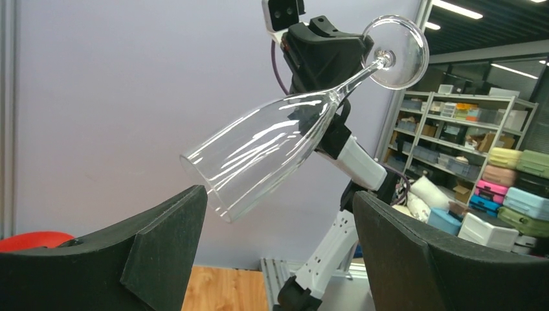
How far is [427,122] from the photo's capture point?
15.850 feet

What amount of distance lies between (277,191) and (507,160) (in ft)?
12.497

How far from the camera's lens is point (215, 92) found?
30.29 inches

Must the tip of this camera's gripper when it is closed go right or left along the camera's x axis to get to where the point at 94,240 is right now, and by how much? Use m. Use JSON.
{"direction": "left", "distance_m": 0.050}

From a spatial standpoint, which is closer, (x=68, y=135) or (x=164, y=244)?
(x=164, y=244)

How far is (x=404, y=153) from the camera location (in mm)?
5181

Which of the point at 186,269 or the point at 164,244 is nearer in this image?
the point at 164,244

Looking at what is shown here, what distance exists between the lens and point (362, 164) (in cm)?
53.5

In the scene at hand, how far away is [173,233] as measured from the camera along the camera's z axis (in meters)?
0.106

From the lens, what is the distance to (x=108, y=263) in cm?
6.6

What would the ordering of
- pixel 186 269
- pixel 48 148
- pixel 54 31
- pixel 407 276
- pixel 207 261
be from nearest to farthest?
pixel 407 276
pixel 186 269
pixel 54 31
pixel 48 148
pixel 207 261

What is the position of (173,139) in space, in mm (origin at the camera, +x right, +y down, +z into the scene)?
(-300, -53, 787)

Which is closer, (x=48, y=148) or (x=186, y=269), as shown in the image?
(x=186, y=269)

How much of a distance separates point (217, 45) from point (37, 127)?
20.33 inches

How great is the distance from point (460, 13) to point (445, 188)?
244.0 cm

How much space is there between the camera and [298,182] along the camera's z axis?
88.3 centimetres

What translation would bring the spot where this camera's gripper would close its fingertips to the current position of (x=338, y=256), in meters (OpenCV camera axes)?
(0.128, 0.193, 0.453)

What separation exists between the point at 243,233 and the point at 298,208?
19.3 cm

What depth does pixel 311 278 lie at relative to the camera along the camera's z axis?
1.956 ft

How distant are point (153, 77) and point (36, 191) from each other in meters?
0.457

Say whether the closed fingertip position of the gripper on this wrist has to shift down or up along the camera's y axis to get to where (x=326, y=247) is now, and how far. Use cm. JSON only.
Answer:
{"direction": "down", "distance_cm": 17.6}

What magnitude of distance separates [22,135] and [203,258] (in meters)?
0.600

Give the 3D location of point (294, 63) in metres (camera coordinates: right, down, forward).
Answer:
(0.019, -0.121, 0.356)

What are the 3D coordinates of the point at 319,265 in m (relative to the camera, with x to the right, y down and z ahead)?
(0.086, 0.231, 0.602)

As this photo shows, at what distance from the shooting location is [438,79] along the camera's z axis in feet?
16.005

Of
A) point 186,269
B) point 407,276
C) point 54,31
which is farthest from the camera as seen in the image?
point 54,31

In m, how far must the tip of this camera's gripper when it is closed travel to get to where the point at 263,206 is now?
0.751
